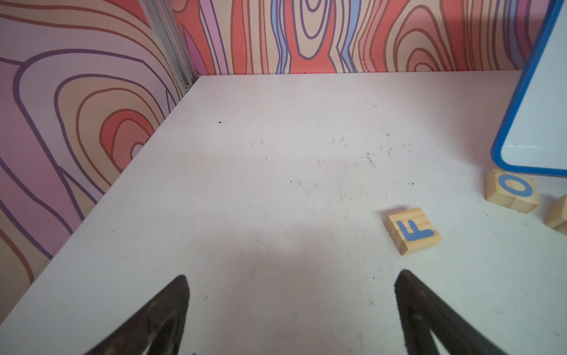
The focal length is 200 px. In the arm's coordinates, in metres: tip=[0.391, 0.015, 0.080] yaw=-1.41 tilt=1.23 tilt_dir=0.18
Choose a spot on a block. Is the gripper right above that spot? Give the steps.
Block: pixel (412, 232)
Spot straight below the gripper: (289, 317)
Error right in the image: about 0.100 m
Error up in the image: about 0.050 m
Image right, in the arm's axes = (cos(yaw), sin(yaw)) = (cos(-1.41), sin(-1.41)) = (0.160, -0.987)
Image up, in the arm's axes = (-sin(yaw), cos(yaw)) = (0.987, 0.160)
Move = error right * image right + error up * image up = 0.100 * (0.160, -0.987) + 0.050 * (0.987, 0.160) = (0.065, -0.091) m
New position = tip + move = (0.391, 0.015) + (0.065, -0.091) = (0.456, -0.076) m
Distance to move = sqrt(0.065^2 + (-0.091)^2) = 0.112 m
Lined up (within 0.02 m)? 0.112 >= 0.02, so no
